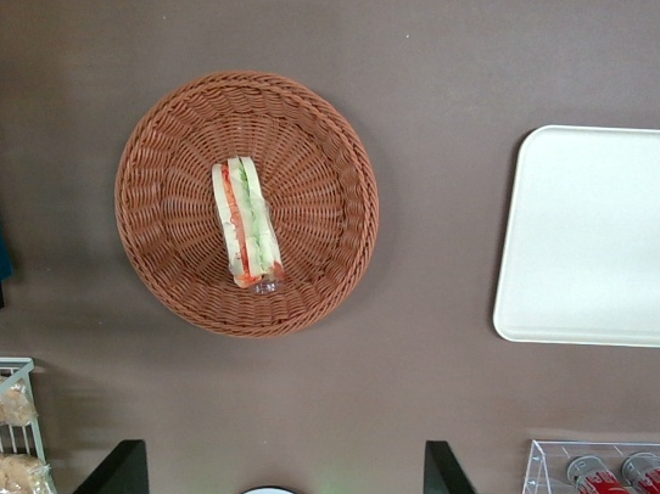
Prompt: What is the sandwich's position relative to the fingertips, in the tool frame?
Response: 6.7 centimetres left, 7.1 centimetres up and 34.3 centimetres forward

Prompt: What left/right and up/down correction puts the round reddish-brown basket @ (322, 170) dead ahead of the jaws?
Response: 1.1 centimetres right and 13.3 centimetres up

Prompt: Report the distance the round reddish-brown basket lies ahead of the fingertips along the gripper's heading.
Response: 41.1 centimetres

